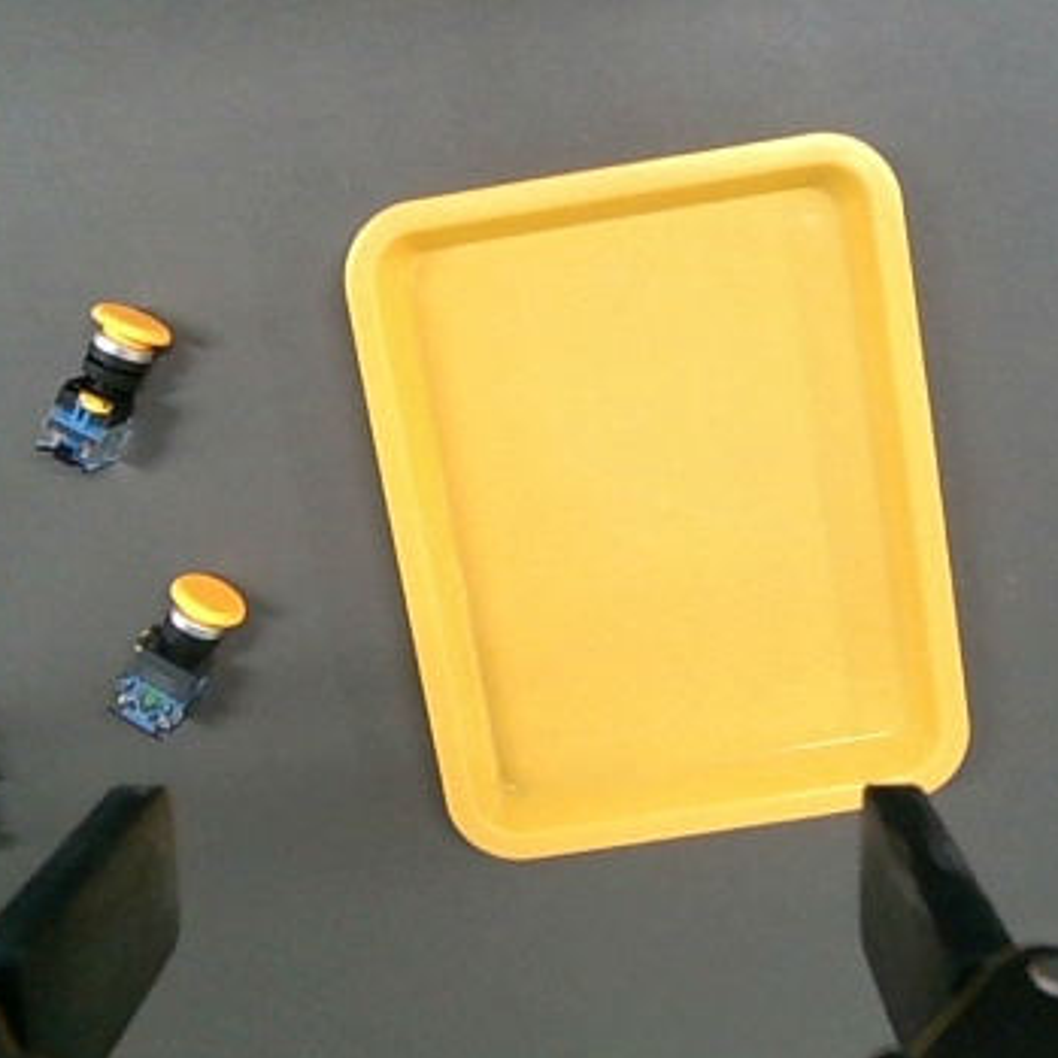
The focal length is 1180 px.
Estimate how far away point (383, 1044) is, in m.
0.65
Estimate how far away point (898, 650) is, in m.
0.60
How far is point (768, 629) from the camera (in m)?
0.60
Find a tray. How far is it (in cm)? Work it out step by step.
Pixel: (647, 386)
Edges: (611, 167), (717, 829)
Size in pixels = sqrt((717 - 611)**2 + (829 - 167)**2) = 670 px
True size ~ 33.5 cm
Distance from the camera = focal length * true size / size in pixels = 1180 * 33.5 / 670 = 59.0 cm
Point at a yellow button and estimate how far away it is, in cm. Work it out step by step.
Pixel: (204, 598)
Edges: (171, 586), (244, 615)
Size in pixels = sqrt((244 - 171)**2 + (615 - 586)**2) = 79 px
True size ~ 3.9 cm
Distance from the camera = focal length * true size / size in pixels = 1180 * 3.9 / 79 = 58.3 cm
